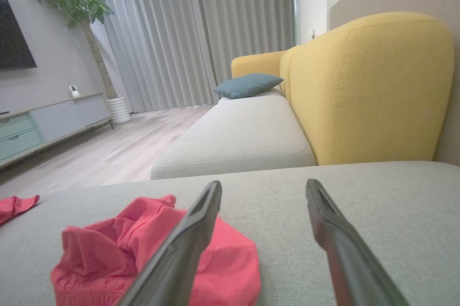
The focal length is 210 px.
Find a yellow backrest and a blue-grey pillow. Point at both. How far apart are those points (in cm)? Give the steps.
Yellow backrest: at (369, 77), depth ≈ 48.4 cm
Blue-grey pillow: at (248, 85), depth ≈ 167.4 cm
Difference across the image ≈ 58.0 cm
Depth difference = 167.4 − 48.4 = 119.0 cm
Straight-line distance = √(difference across the image² + depth difference²) = √(58.0² + 119.0²) = 132.4 cm
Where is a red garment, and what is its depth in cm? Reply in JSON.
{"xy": [109, 247], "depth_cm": 20.8}
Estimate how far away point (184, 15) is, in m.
3.195
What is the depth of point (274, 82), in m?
1.735
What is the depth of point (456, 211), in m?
0.301
